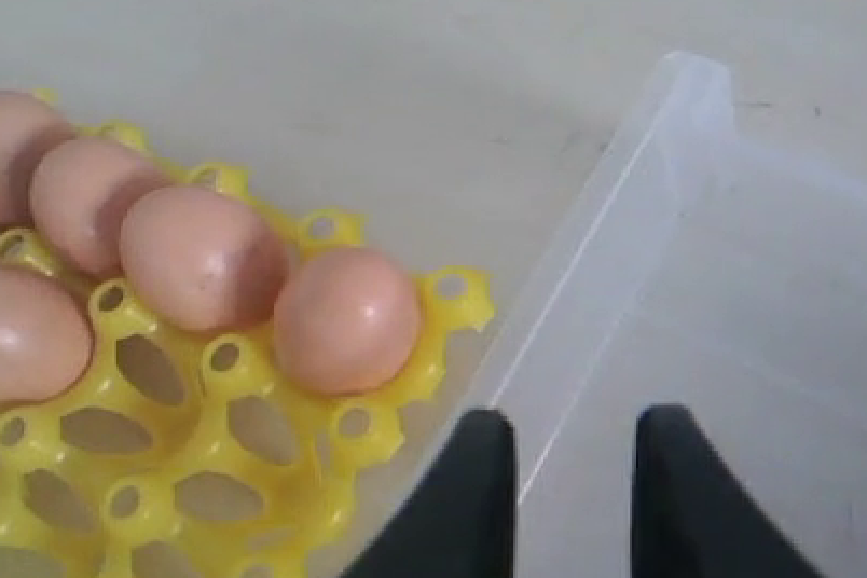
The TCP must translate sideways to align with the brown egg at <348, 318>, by 6.5 cm to the left.
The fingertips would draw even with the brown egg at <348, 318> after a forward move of 17.7 cm.
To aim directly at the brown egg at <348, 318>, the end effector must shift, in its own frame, down.
